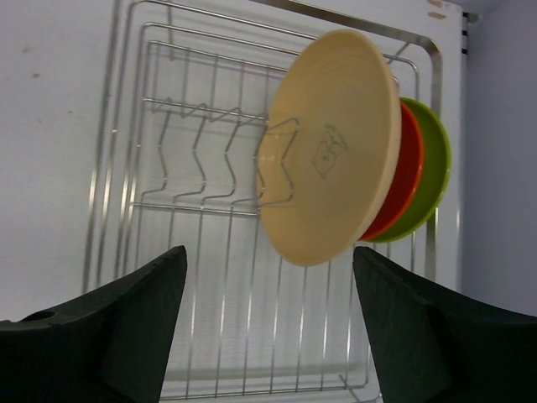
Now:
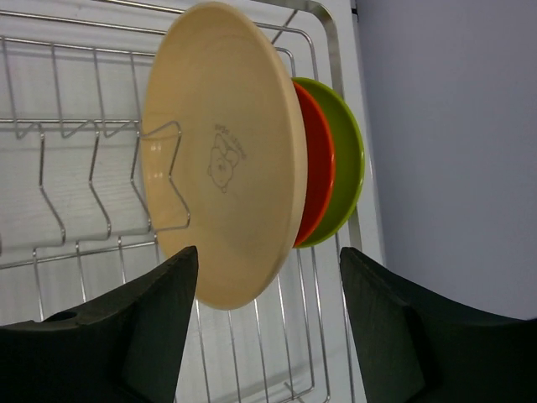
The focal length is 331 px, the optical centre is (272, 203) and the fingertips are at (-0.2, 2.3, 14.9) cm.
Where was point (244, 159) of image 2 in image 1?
[345, 152]
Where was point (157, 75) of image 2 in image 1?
[287, 82]
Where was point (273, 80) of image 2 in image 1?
[382, 92]
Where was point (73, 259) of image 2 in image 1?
[197, 214]
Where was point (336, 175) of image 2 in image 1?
[420, 182]
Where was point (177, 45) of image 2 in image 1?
[308, 61]
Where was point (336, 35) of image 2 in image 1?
[441, 68]
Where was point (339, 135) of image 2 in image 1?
[430, 151]
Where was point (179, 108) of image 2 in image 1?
[300, 109]
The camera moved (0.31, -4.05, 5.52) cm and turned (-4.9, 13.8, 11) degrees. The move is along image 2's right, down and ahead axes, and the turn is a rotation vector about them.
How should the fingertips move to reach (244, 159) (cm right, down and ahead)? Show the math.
Same point in image 1: (345, 152)
Lens distortion: small
Without the rotation = (345, 152) rotated by (4.9, -13.8, -11) degrees = (251, 118)
Shift in y = 118 - 159 = -41 px
Pixels from centre = 118 - 203 = -85 px
Depth = (focal length * move down - pixels from centre * move ahead) / shift = (331 * (-4.05) - (-85) * 5.52) / (-41) = (-1340.55 - (-469.2)) / (-41) = -871.35 / (-41) = 21.3 cm
Right of the camera = (x - centre x) * depth / focal length = (244 - 272) * 21.3 / 331 = -1.8 cm
Down from the camera = (y - centre y) * depth / focal length = (159 - 203) * 21.3 / 331 = -2.8 cm
From the fingertips = (right, down, depth) - fingertips = (-1.8, -2.8, 21.3) - (-0.2, 2.3, 14.9) = (-1.6, -5.1, 6.4) cm
Would closing now pinch that exact spot? no
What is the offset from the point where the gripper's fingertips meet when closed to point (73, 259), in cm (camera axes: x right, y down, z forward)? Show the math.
Same point in image 1: (197, 214)
Lens distortion: small
Without the rotation = (197, 214) rotated by (4.9, -13.8, -11) degrees = (108, 209)
Shift in y = 209 - 259 = -50 px
Pixels from centre = 209 - 203 = 6 px
Depth = (focal length * move down - pixels from centre * move ahead) / shift = (331 * (-4.05) - 6 * 5.52) / (-50) = (-1340.55 - 33.12) / (-50) = -1373.67 / (-50) = 27.5 cm
Right of the camera ~ -16.8 cm
Down from the camera ~ 4.6 cm
From the fingertips = (right, down, depth) - fingertips = (-16.8, 4.6, 27.5) - (-0.2, 2.3, 14.9) = (-16.6, 2.3, 12.6) cm
Would closing now pinch that exact spot? no
